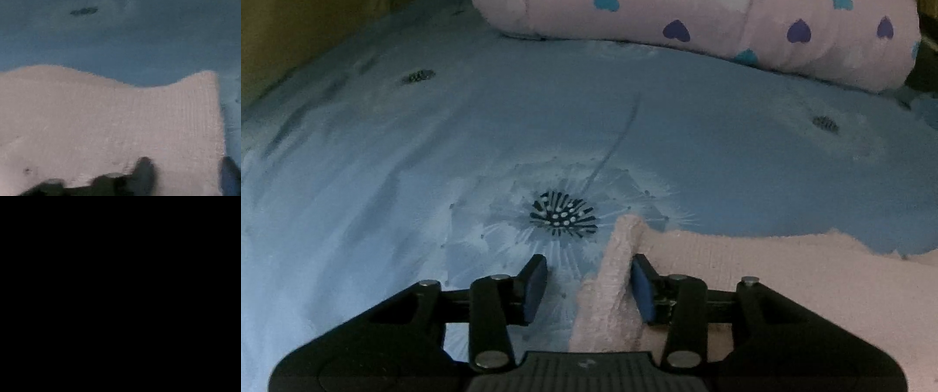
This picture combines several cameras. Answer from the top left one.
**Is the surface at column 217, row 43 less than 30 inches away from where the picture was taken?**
Yep.

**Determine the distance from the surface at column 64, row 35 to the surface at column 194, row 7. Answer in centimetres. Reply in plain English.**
The real-world distance between the surface at column 64, row 35 and the surface at column 194, row 7 is approximately 23.5 centimetres.

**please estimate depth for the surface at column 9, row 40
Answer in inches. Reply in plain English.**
Measured from the camera, the surface at column 9, row 40 is 14.3 inches away.

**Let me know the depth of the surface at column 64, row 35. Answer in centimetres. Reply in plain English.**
The surface at column 64, row 35 has a depth from the camera of 36.9 centimetres.

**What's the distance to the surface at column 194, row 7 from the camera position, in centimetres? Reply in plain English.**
The estimated depth of the surface at column 194, row 7 from the camera is 45.8 centimetres.

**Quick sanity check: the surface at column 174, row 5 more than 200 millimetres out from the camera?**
Yep.

